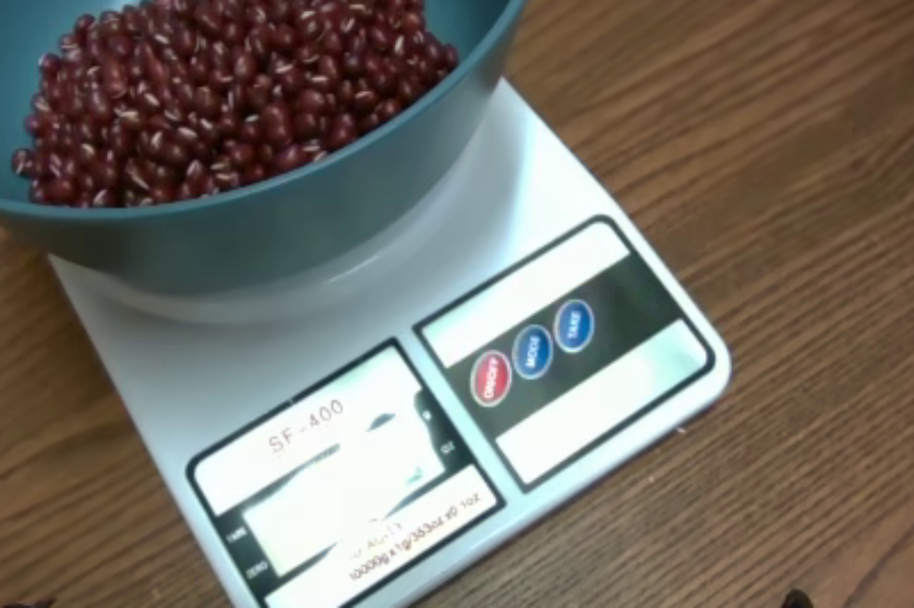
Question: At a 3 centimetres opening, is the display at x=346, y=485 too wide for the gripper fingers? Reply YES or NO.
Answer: YES.

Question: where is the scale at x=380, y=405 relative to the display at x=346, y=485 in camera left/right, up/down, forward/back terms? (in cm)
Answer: 0.9 centimetres right; 2.1 centimetres up; 0.6 centimetres forward.

